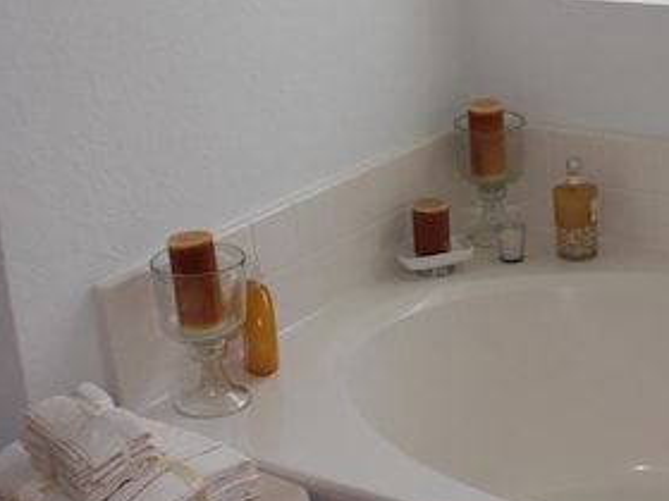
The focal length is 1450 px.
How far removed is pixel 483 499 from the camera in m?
2.04

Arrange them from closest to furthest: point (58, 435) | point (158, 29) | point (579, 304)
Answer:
point (58, 435) → point (158, 29) → point (579, 304)

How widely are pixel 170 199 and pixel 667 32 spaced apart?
3.23ft

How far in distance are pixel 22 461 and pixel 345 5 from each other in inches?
41.1

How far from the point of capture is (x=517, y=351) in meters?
2.75

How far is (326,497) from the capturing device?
7.02 ft

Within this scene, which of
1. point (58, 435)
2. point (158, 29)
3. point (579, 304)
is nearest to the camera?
point (58, 435)

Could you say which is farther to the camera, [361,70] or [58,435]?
[361,70]

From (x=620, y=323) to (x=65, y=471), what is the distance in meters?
1.19

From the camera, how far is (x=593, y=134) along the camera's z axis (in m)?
2.82

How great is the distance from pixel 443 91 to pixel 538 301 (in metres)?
0.49

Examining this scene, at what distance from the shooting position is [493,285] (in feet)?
9.01

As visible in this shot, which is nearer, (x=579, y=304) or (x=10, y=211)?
(x=10, y=211)

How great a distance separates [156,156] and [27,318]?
0.34 metres

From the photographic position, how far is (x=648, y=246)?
2.82 metres

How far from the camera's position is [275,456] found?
2214mm

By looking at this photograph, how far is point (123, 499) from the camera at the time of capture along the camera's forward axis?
1941 millimetres

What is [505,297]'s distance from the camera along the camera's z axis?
2.75m

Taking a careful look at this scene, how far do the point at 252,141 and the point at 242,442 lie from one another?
0.54 metres

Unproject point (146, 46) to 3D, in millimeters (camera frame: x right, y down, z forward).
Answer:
(-291, -319, 2294)

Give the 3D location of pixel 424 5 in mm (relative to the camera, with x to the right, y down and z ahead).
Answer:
(176, -482, 2834)

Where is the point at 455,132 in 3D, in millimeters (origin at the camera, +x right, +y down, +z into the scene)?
(242, -238, 2902)

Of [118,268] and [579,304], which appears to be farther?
[579,304]
